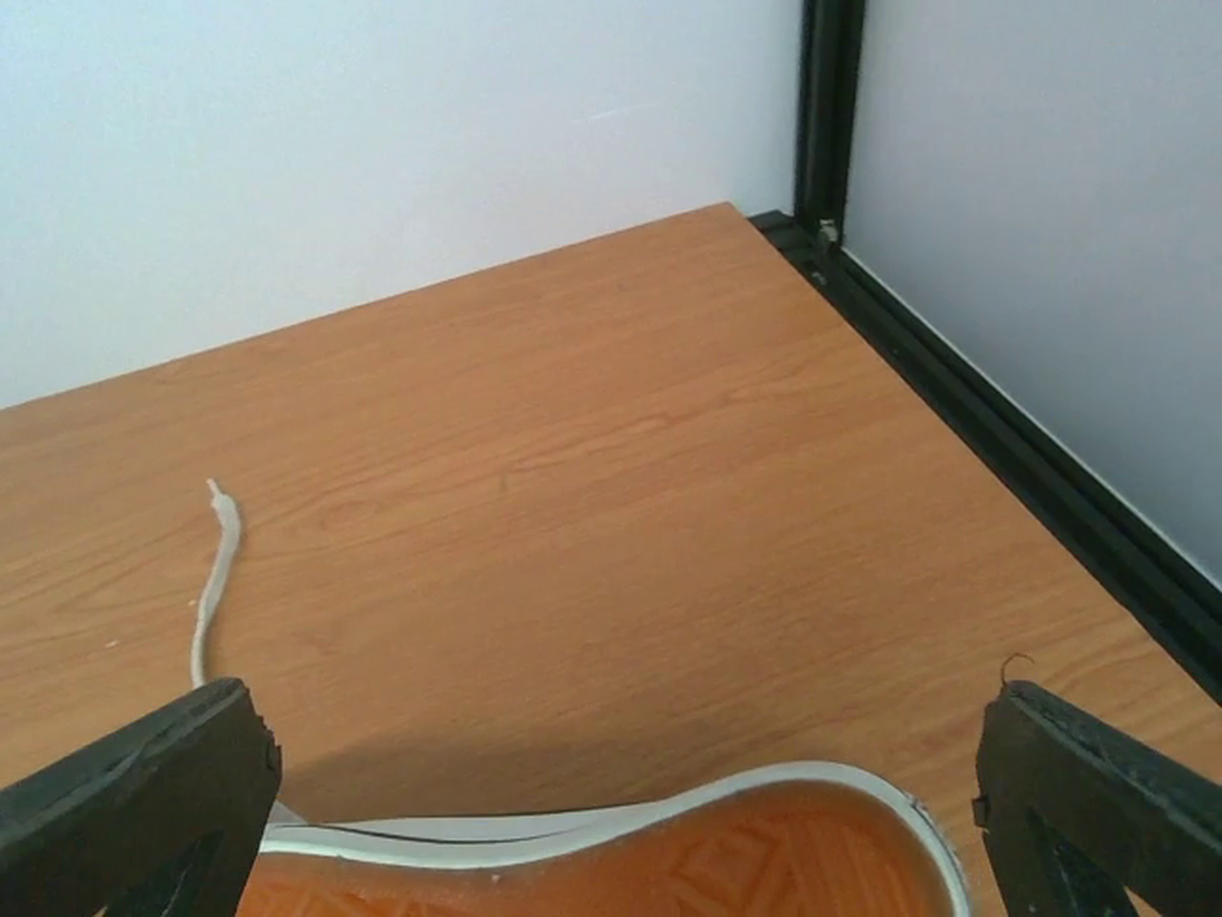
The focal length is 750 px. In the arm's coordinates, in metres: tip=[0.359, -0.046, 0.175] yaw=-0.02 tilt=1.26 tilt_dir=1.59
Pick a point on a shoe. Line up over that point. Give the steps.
Shoe: pixel (795, 839)
Going straight down, the gripper lands: below the picture
Error right in the picture: about 0.035 m
Error up in the picture: about 0.041 m
Picture right, in the arm's axes = (cos(yaw), sin(yaw)) = (cos(-0.02), sin(-0.02)) = (1.000, -0.020)
Picture up, in the arm's axes = (-sin(yaw), cos(yaw)) = (0.020, 1.000)
Move = error right * picture right + error up * picture up = 0.035 * (1.000, -0.020) + 0.041 * (0.020, 1.000) = (0.036, 0.040) m
Goal = tip + move = (0.359, -0.046) + (0.036, 0.040) = (0.395, -0.006) m
Distance to move = sqrt(0.036^2 + 0.040^2) = 0.054 m
Lined up to begin with (within 0.02 m)? 0.054 >= 0.02, so no
